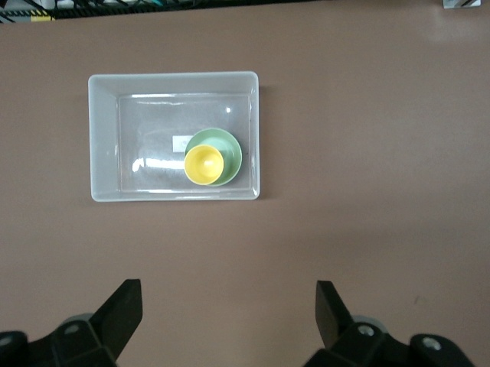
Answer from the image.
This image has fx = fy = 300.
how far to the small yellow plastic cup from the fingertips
~430mm
